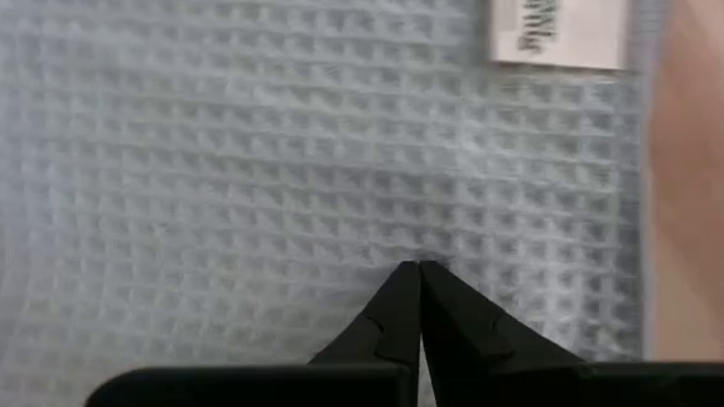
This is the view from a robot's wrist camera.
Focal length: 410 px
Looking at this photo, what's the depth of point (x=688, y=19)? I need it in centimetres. roughly 10.0 cm
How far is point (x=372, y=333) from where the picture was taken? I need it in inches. roughly 2.6 in
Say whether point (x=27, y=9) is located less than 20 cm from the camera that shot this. yes
